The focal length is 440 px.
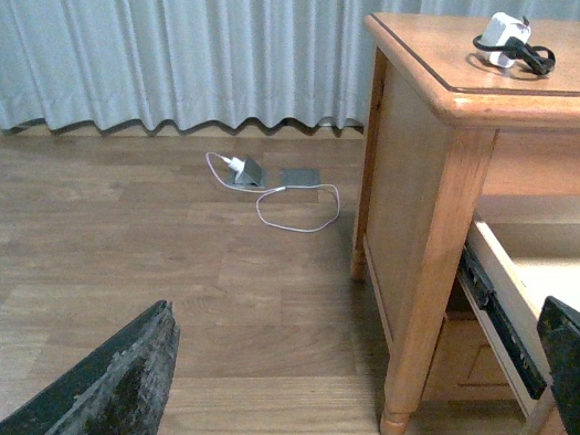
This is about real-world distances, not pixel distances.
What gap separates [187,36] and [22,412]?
1545 millimetres

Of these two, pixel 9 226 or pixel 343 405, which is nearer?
pixel 343 405

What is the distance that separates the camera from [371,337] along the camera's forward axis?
0.806 metres

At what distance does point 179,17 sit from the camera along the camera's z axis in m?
1.418

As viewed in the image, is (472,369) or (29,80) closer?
(472,369)

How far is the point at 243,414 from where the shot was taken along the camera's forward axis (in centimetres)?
66.9

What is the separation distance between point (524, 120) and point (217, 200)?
0.989 m

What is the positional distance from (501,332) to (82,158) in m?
1.406

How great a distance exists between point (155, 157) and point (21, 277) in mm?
624

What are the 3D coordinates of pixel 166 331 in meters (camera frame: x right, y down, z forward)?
(-0.026, 0.024, 0.095)

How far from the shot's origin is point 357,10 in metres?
1.399

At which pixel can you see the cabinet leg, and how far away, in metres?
[414,322], 0.472 metres

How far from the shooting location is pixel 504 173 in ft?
1.210

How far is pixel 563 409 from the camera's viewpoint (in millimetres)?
86

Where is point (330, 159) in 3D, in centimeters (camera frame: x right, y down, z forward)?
(13.9, -19.5, 149.0)

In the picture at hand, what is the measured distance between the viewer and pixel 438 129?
37.7 cm

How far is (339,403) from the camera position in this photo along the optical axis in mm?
684

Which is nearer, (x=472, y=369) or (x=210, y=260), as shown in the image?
(x=472, y=369)

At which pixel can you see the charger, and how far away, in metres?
[499,35], 0.375 metres

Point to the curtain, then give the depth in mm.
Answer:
[156, 38], 1456 mm
